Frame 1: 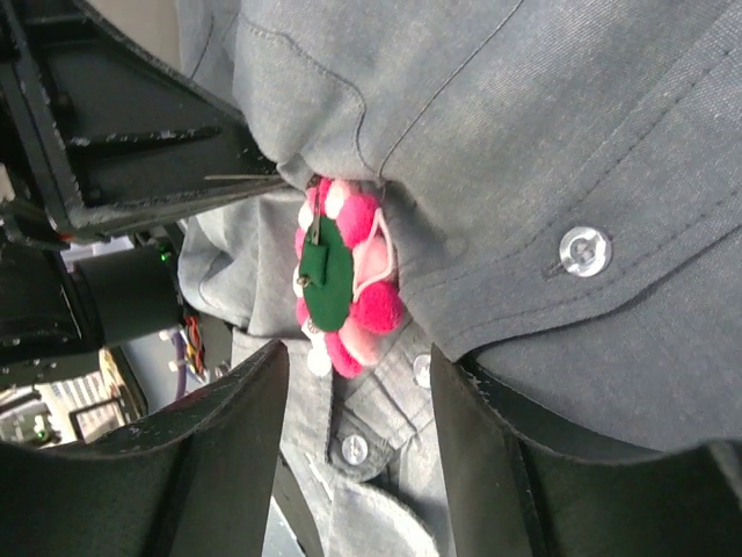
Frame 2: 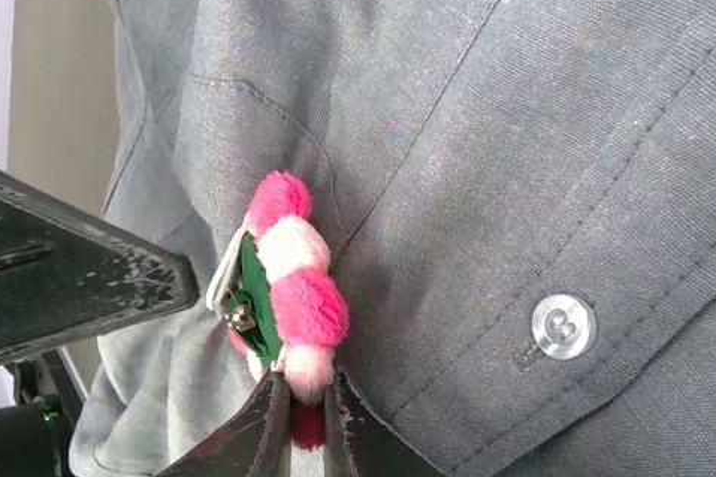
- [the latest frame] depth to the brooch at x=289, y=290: 12.2 centimeters
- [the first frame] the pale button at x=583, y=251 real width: 1.1 centimeters
